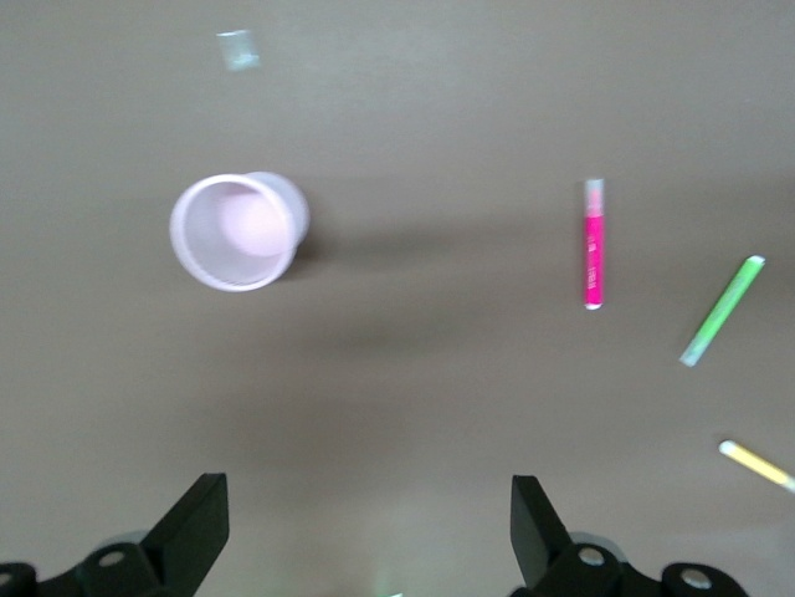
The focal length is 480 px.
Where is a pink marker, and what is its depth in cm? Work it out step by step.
Pixel: (594, 187)
Opposite edges: (593, 179), (593, 309)
Span in the image = 309 − 179 = 130 px
Real span ≈ 13.2 cm
Distance = focal length × real span / span in the image = 480 × 13.2 / 130 = 48.7 cm
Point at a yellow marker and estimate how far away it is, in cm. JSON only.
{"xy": [729, 448], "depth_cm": 56.8}
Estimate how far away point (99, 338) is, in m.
0.493
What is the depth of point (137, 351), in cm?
50.0
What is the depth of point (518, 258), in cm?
48.5
